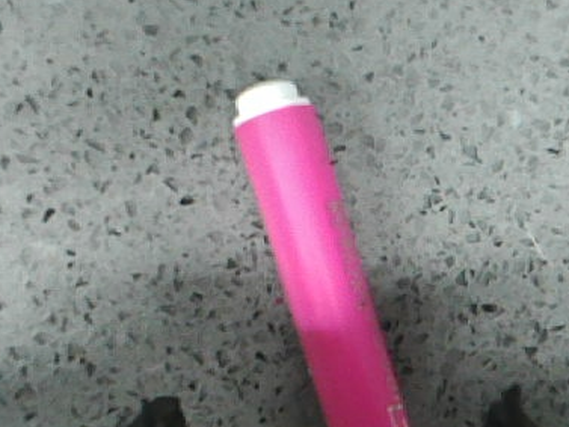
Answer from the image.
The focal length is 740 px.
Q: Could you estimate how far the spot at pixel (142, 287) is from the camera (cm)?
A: About 14.6 cm from the camera.
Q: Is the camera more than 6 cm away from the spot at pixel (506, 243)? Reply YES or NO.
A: YES
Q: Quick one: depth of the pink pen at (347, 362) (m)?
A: That's 0.134 m.
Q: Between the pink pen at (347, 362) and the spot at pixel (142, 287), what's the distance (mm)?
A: Best guess: 42 mm.
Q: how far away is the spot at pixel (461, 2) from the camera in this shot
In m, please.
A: Somewhere near 0.153 m.
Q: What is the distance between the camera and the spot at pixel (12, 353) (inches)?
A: It's 5.6 in away.
